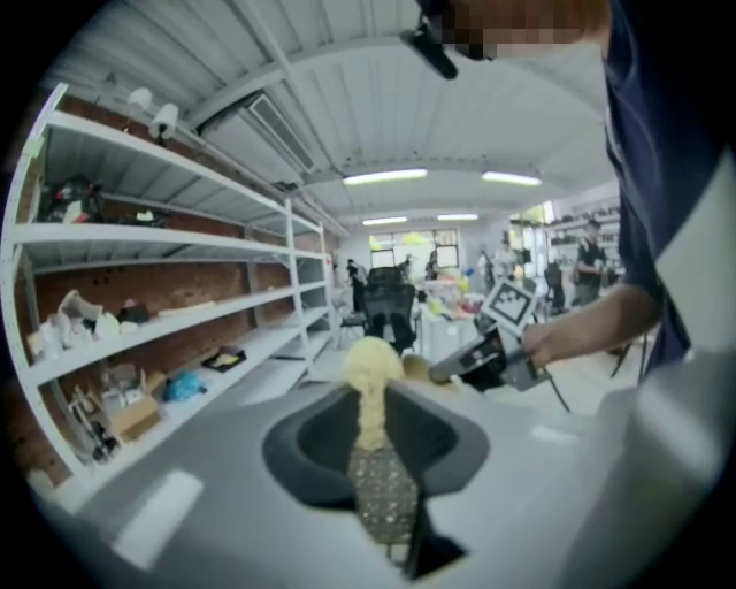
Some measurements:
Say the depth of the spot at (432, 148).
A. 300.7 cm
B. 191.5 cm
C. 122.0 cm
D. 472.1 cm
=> B.
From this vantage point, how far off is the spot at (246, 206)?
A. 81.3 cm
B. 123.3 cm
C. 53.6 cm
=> B.
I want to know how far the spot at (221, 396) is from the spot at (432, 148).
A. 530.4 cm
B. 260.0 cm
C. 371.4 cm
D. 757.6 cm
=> C.
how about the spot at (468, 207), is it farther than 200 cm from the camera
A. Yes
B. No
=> A.
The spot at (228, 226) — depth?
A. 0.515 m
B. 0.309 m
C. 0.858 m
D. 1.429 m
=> D.
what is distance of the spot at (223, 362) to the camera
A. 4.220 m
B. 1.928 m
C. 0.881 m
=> C.
